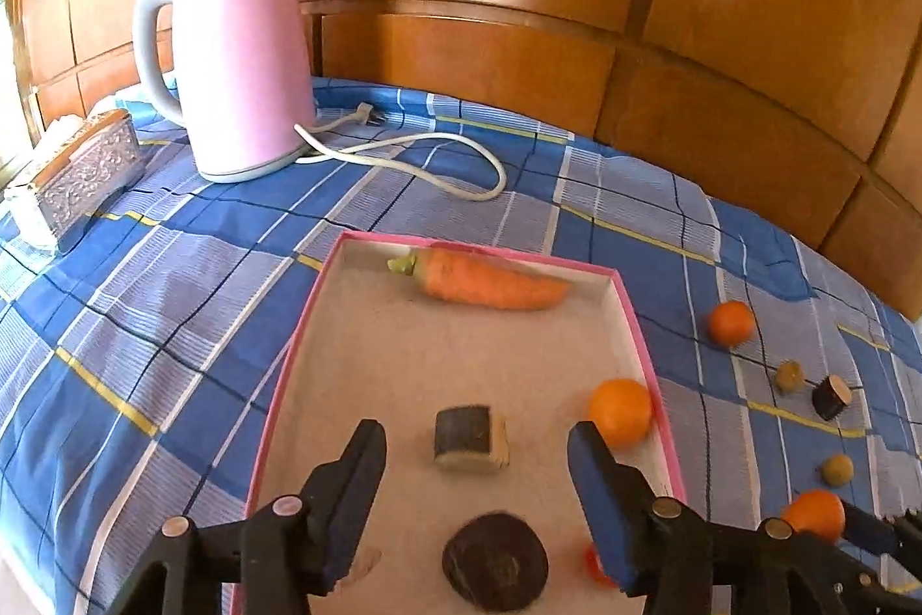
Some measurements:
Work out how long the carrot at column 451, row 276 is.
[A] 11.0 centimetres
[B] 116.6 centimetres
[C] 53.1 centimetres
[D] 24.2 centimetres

[A]

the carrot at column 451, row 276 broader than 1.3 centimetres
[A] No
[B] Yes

[B]

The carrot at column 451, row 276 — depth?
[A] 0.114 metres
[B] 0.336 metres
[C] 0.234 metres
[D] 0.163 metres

[C]

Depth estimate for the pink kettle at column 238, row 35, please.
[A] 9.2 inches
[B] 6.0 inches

[A]

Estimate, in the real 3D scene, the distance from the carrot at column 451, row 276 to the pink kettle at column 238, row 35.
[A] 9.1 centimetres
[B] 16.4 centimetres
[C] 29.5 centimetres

[C]

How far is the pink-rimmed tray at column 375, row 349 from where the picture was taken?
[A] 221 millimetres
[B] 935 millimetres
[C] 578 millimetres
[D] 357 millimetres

[A]

